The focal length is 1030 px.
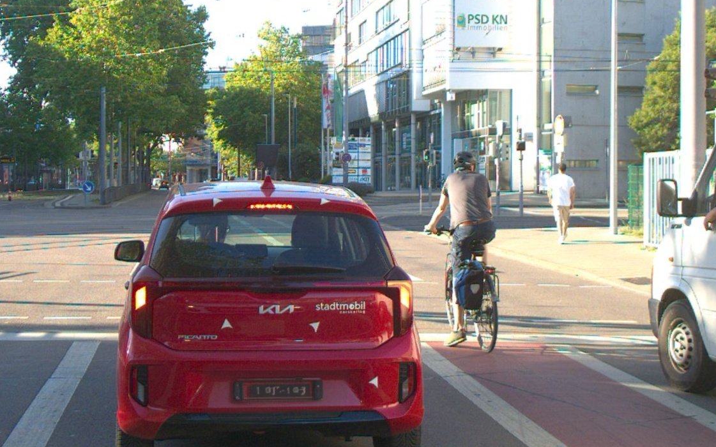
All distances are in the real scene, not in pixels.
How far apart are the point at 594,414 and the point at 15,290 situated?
897 centimetres

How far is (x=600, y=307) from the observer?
43.4 feet

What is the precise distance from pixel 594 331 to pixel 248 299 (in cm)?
673

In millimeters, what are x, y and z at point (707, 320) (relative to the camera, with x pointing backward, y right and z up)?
(-7843, 2567, -676)

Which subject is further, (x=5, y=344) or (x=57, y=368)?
(x=5, y=344)

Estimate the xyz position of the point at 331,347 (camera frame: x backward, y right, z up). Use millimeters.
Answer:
(-5175, -133, -586)

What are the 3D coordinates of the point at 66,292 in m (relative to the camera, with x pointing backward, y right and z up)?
(-13.51, -3.88, -0.88)

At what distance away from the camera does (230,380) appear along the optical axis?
4.93 meters

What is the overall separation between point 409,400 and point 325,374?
45 centimetres

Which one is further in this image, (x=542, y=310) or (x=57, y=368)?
(x=542, y=310)

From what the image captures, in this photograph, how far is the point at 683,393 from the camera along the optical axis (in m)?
7.99

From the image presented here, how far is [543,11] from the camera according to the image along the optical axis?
6512 centimetres

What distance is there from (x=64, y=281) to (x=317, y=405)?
1066cm

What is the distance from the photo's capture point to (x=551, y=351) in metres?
9.74

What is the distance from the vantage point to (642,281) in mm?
16773

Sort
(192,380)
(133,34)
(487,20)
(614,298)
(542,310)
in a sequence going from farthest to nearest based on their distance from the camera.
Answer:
(487,20), (133,34), (614,298), (542,310), (192,380)

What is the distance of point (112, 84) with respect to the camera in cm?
6243

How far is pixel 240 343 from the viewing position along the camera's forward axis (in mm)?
5100

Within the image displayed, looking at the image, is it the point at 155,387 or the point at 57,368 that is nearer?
the point at 155,387

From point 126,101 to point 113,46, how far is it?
397cm

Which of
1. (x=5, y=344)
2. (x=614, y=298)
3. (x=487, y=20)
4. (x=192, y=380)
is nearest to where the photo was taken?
(x=192, y=380)

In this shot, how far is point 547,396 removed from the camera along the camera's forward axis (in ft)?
24.9

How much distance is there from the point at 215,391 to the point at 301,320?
1.75ft
